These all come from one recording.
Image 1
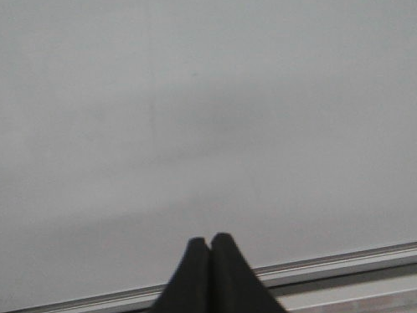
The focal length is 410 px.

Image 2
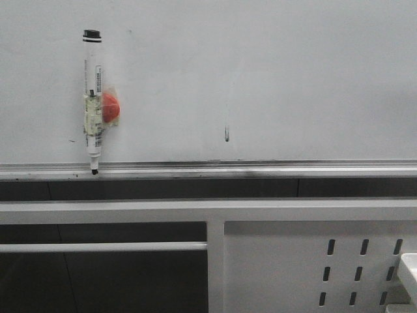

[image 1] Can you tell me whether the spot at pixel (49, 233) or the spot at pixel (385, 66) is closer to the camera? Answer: spot at pixel (385, 66)
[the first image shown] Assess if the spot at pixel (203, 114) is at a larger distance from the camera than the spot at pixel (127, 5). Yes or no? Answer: yes
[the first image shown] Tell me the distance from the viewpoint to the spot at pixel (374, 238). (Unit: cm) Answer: 26.6
